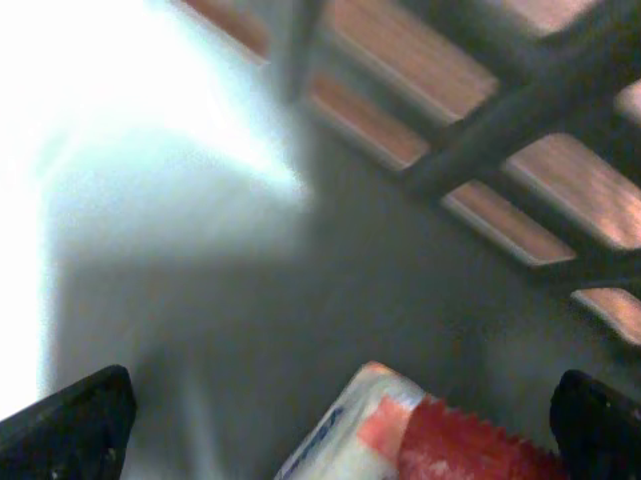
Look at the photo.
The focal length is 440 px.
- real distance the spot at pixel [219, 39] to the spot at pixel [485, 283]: 3 inches.
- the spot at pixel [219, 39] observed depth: 4 inches.
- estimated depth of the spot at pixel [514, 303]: 4 inches.
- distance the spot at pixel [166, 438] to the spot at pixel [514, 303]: 3 inches.
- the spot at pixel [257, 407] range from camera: 4 inches.
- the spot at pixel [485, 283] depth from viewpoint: 4 inches.
